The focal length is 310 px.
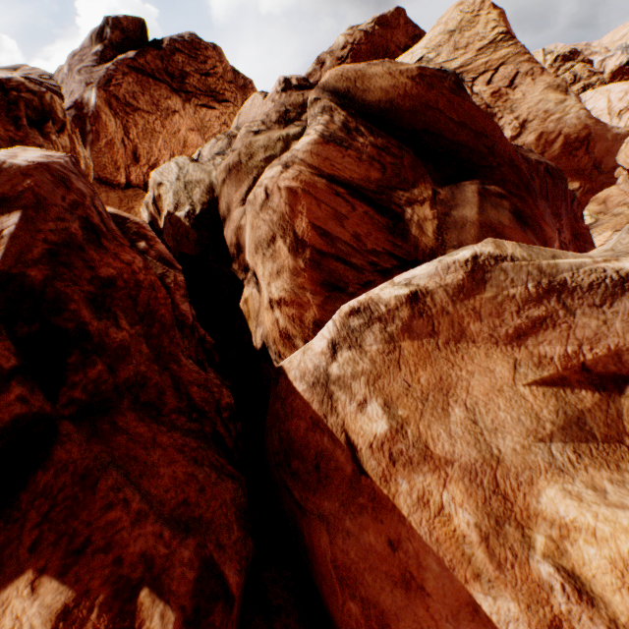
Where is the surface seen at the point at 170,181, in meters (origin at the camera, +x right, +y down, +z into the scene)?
(-5.40, -5.00, 11.80)

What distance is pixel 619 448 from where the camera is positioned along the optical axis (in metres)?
3.39

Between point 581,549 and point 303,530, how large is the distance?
309 cm

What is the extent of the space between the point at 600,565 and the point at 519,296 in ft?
9.03

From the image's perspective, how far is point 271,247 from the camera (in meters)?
7.00

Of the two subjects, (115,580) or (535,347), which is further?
(535,347)

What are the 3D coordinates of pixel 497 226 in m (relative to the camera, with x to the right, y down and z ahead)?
(4.50, -2.16, 7.73)

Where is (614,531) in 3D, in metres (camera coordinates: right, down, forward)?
(2.91, 2.10, 3.04)

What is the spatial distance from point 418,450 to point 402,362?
107cm

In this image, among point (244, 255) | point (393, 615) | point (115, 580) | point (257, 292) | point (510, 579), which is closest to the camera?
point (115, 580)

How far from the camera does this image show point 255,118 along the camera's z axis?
13.7 m

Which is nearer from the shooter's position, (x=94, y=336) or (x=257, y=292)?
(x=94, y=336)

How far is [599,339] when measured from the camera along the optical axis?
3398 mm

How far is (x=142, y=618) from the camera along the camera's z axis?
7.43ft

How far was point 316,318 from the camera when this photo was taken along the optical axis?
21.3 ft

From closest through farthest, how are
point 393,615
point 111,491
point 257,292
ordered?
point 111,491
point 393,615
point 257,292

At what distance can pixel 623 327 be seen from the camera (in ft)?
10.7

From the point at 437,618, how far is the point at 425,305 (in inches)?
140

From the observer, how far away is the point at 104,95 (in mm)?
24250

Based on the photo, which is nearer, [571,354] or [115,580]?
[115,580]

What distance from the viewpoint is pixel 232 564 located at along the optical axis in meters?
3.14

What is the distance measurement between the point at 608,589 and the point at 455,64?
42.9m

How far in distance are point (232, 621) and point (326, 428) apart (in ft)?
6.66
